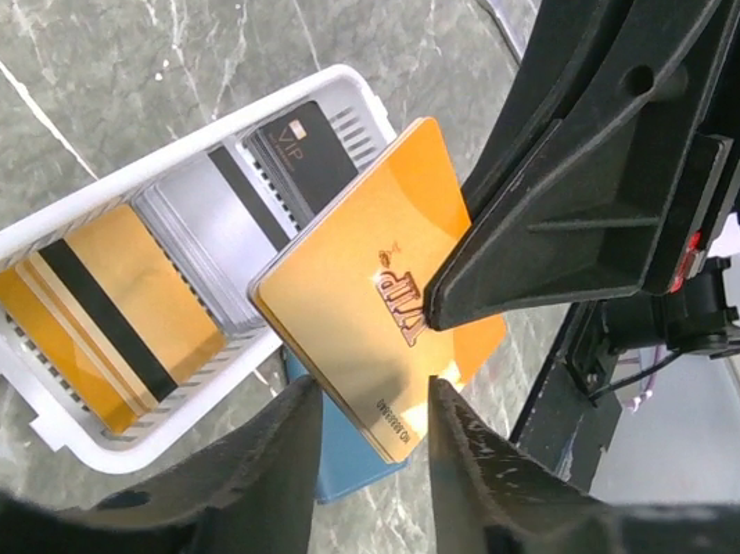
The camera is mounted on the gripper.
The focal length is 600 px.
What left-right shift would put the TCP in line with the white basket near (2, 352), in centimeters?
Left by 14.0 cm
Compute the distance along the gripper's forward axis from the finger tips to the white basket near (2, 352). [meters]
About 0.045 m
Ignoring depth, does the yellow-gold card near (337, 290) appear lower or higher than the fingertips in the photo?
Higher
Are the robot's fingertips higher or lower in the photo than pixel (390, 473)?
Higher
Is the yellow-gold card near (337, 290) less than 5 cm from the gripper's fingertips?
Yep
